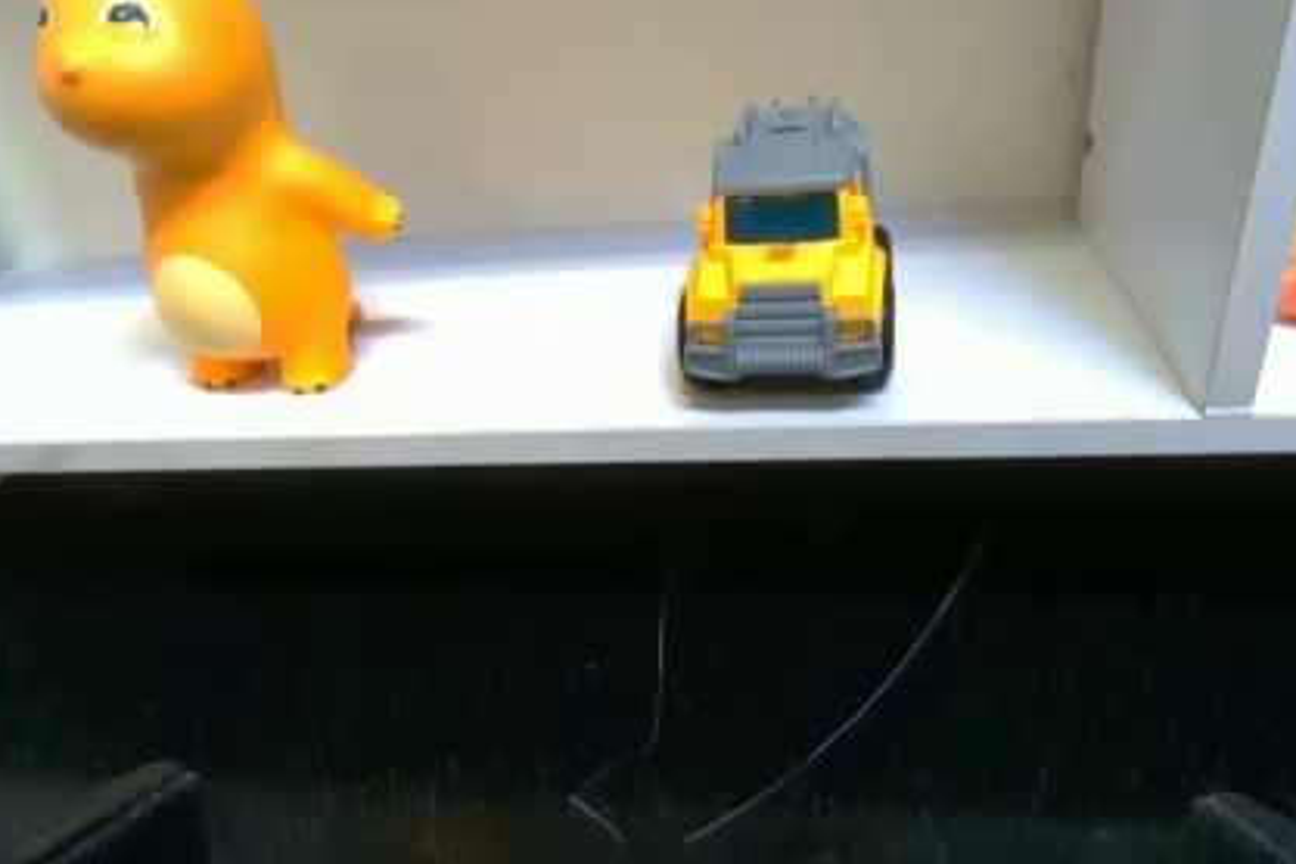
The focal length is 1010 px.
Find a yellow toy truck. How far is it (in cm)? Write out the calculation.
Position in the image: (787, 303)
Endpoints: (786, 107), (786, 383)
Size in pixels = 383 - 107 = 276 px
Physical size ≈ 8.2 cm
Distance = focal length * physical size / size in pixels = 1010 * 8.2 / 276 = 30.0 cm
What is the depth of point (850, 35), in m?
0.411
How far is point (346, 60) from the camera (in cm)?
44.9
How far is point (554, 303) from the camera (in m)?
0.400
